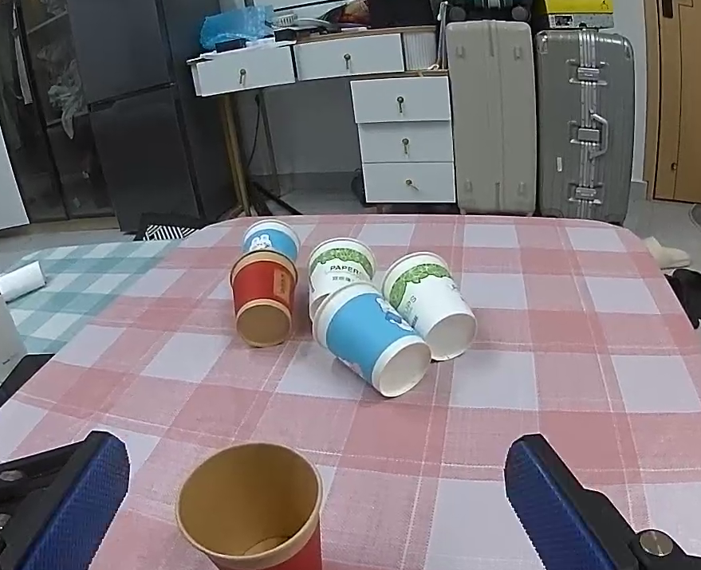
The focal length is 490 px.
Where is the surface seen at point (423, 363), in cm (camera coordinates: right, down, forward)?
(6.1, 6.4, 39.7)

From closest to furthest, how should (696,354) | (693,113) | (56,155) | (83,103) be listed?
(696,354)
(693,113)
(83,103)
(56,155)

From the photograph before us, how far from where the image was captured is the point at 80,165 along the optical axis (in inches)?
88.06

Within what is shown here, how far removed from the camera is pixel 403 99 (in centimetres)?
165.5

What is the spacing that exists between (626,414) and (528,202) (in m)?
1.504

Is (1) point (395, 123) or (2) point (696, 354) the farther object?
(1) point (395, 123)

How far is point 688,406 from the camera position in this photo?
33.4 cm

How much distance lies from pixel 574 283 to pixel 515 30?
127.8cm

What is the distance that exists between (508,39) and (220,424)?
1.568 metres

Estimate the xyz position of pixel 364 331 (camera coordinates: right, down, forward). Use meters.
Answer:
(0.011, 0.037, 0.390)

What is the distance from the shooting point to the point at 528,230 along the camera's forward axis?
0.665 metres

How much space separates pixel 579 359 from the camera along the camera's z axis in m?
0.411

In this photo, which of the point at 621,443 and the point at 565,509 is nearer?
the point at 565,509

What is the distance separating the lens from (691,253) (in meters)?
1.547

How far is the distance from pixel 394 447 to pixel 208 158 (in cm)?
197.1

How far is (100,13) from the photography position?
1.681m

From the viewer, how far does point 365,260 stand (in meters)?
0.510
